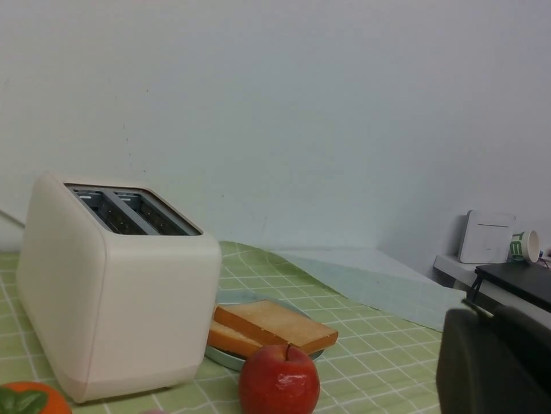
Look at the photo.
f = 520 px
Prompt: Depth reading at point (287, 239)? No need to be exact. Use a full sentence.
Response: The range from the camera to point (287, 239) is 1037 millimeters.

Prompt: How far off is point (269, 372) from whoever took this picture? No need to be exact. Use a full sentence.
Response: From the look of it, point (269, 372) is 483 millimeters from the camera.

Prompt: i need the depth for point (66, 207)
No need to be exact. Use a full sentence.
Response: The photo places point (66, 207) at a depth of 488 millimeters.

Prompt: Do you think point (174, 333) or point (404, 20) is closer to the camera? Use a full sentence.
Response: Between point (174, 333) and point (404, 20), the lens is nearest to point (174, 333).

Prompt: I want to know how far point (92, 385) is from the camera. No need to be exact. Use a full sentence.
Response: The camera is separated from point (92, 385) by 447 millimeters.

